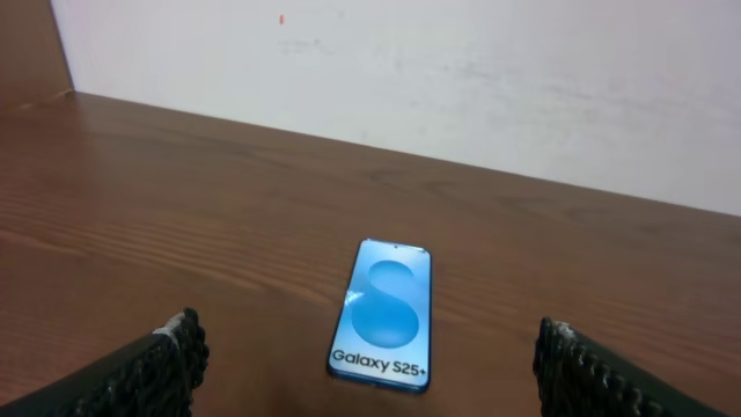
**How far apart are the jaw tips and the phone located at (383, 315) in mm?**
222 mm

